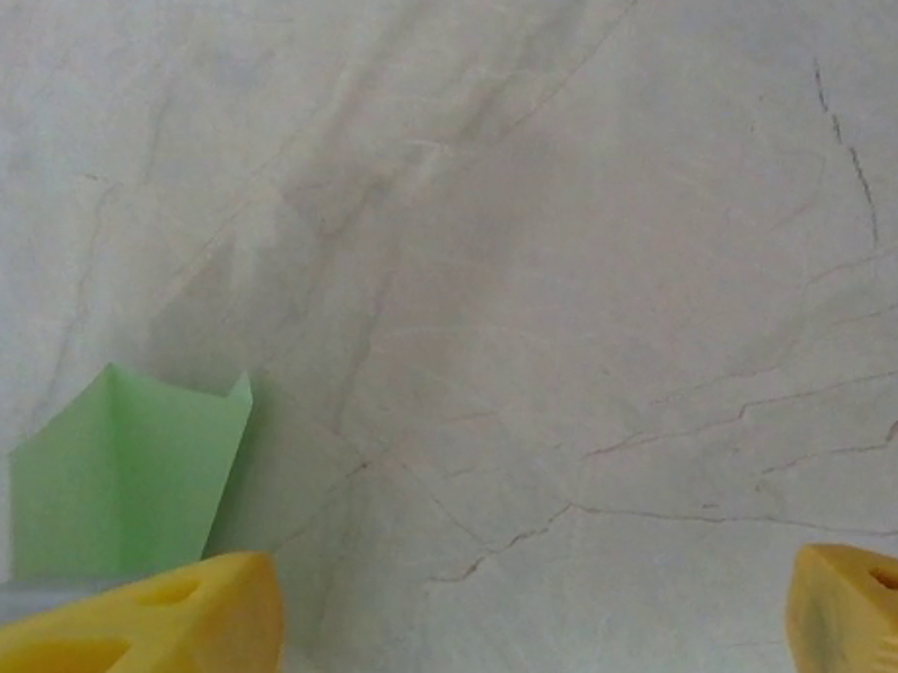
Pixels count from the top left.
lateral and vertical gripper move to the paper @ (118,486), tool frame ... Left 6.9 inches; down 5.7 inches
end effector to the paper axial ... 7.5 inches
